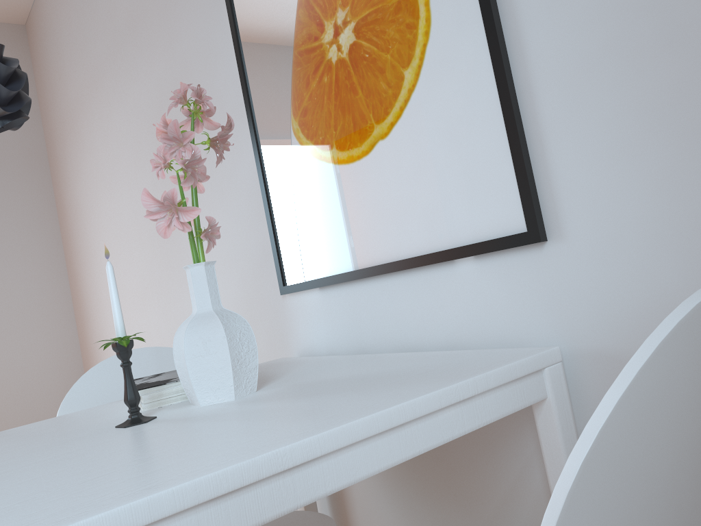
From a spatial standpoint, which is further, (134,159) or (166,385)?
(134,159)

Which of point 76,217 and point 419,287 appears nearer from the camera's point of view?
point 419,287

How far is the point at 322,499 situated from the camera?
1.58 meters

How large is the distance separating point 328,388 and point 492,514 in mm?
438

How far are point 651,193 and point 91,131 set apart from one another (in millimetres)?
2519

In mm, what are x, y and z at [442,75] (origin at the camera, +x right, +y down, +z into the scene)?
(195, -319, 1072)

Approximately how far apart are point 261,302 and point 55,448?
33.8 inches

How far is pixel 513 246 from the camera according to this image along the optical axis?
0.99 m

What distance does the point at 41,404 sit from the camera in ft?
10.7

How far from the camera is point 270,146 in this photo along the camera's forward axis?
1.55 meters

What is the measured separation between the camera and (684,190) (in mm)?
787

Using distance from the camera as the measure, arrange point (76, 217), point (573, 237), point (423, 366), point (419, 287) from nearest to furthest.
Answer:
point (573, 237) → point (423, 366) → point (419, 287) → point (76, 217)

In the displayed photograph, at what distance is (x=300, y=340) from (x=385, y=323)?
35 centimetres

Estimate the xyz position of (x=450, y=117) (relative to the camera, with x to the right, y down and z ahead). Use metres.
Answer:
(0.21, -0.24, 1.07)

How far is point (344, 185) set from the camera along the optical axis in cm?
133

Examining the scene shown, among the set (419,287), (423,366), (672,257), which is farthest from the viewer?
(419,287)

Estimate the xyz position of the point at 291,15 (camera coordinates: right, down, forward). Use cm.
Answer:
(-10, -56, 141)

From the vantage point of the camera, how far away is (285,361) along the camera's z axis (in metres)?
1.49

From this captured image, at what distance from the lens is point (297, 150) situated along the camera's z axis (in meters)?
1.46

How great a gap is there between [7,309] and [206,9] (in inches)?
88.4

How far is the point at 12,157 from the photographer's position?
3364mm

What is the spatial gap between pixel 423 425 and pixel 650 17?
1.99 feet

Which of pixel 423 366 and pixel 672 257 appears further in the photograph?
pixel 423 366
